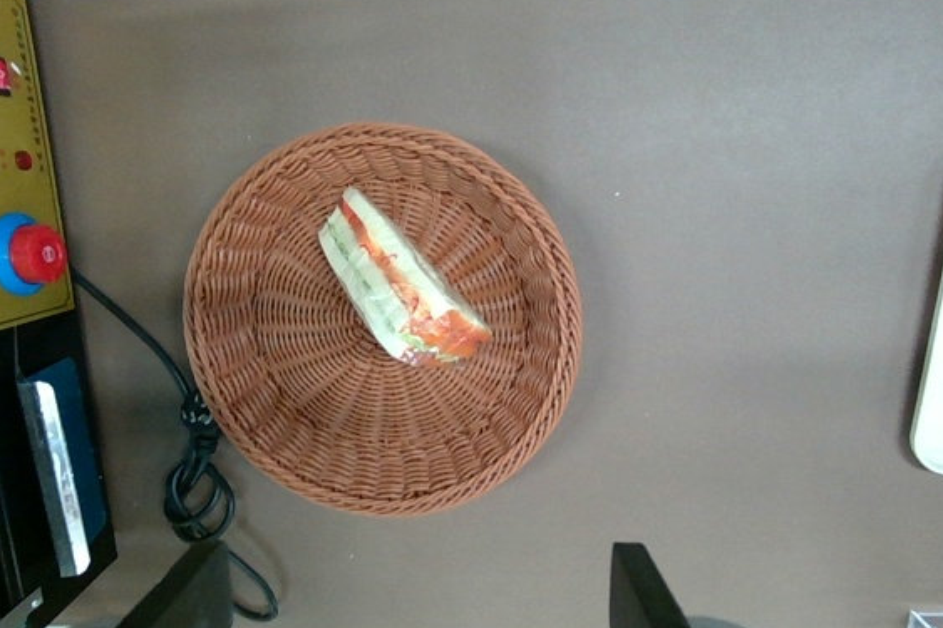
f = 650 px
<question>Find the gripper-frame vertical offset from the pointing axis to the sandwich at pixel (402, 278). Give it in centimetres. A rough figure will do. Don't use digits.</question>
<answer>five centimetres up</answer>
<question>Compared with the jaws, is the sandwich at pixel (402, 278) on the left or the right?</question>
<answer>left</answer>
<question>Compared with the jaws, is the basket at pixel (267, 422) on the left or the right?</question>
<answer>left</answer>
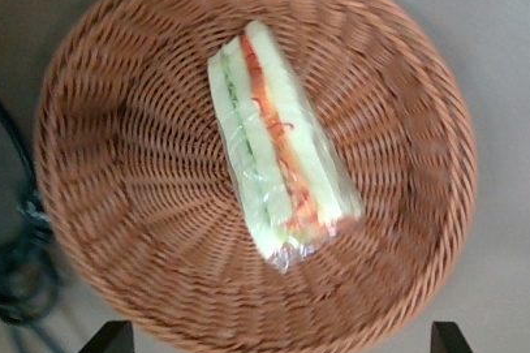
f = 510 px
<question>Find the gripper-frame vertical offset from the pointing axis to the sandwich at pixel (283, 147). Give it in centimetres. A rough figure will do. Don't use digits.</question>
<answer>four centimetres up</answer>
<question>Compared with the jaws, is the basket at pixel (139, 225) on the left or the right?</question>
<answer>left</answer>
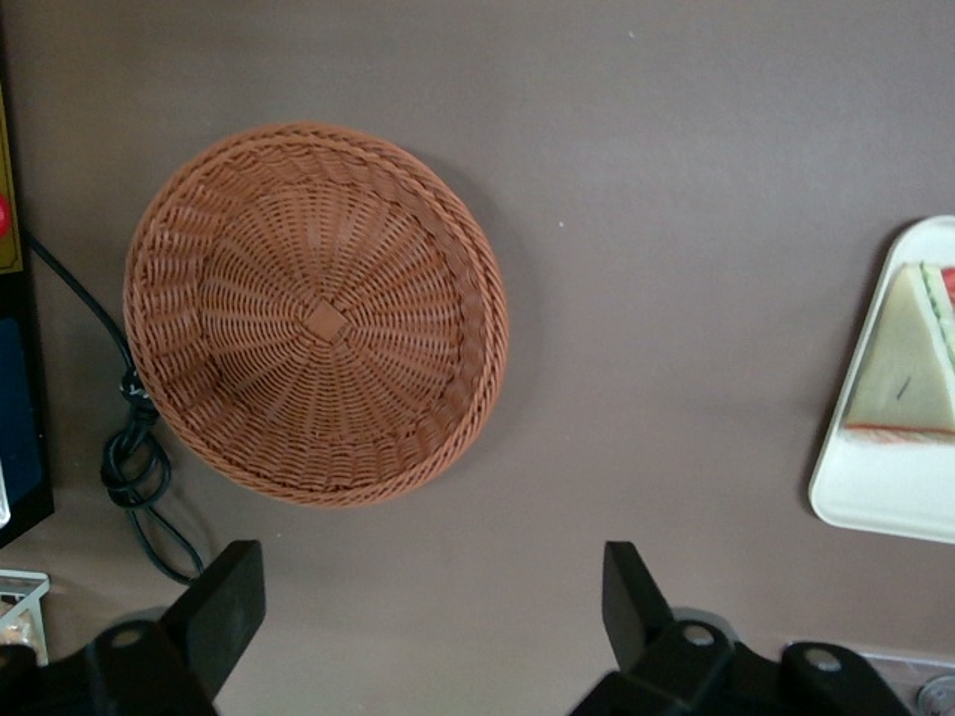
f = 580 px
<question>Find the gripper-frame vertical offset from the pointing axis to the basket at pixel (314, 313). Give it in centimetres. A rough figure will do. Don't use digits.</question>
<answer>four centimetres up</answer>
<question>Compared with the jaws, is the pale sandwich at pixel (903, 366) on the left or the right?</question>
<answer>right</answer>
